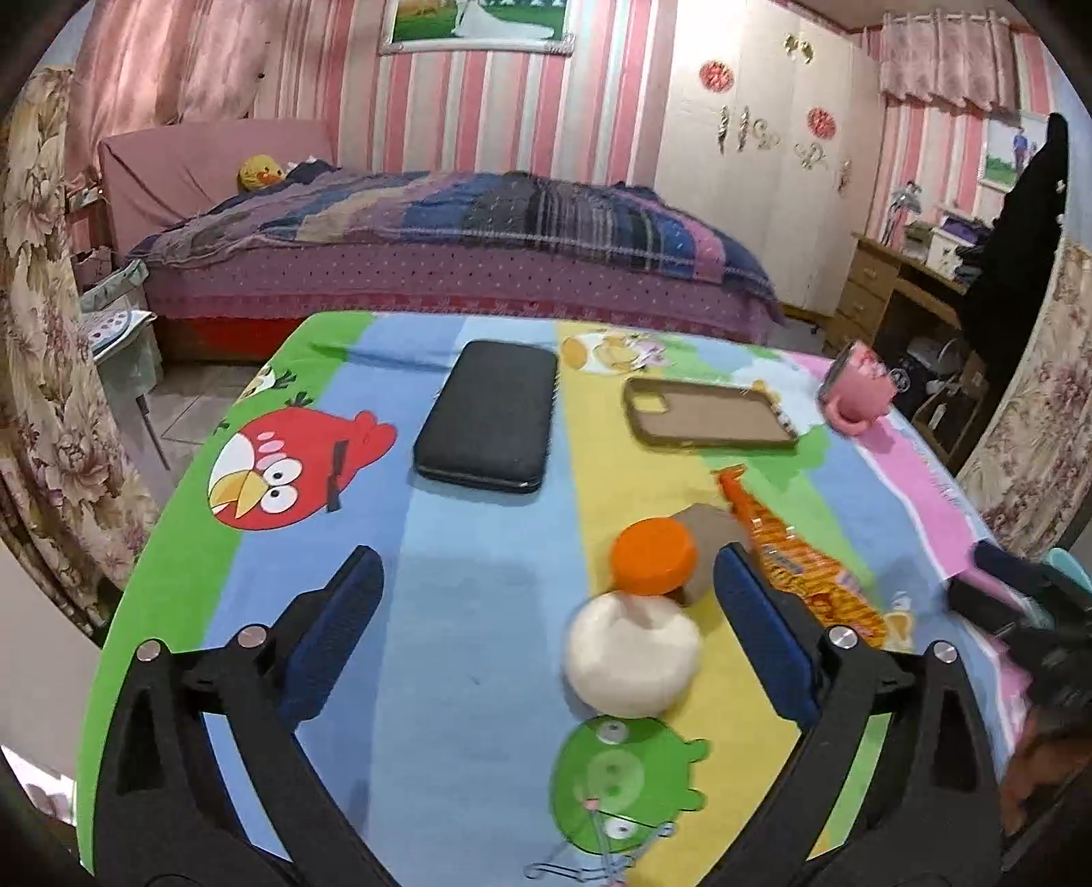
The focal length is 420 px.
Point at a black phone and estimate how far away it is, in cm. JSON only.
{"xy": [492, 417], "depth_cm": 27.5}
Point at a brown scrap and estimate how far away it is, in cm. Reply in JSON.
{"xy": [710, 540], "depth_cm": 19.3}
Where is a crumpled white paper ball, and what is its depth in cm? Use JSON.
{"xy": [633, 657], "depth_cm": 15.4}
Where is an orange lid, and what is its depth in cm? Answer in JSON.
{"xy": [654, 555], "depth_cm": 18.0}
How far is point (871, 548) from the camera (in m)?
0.227
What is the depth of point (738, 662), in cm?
16.6
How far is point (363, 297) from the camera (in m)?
1.012
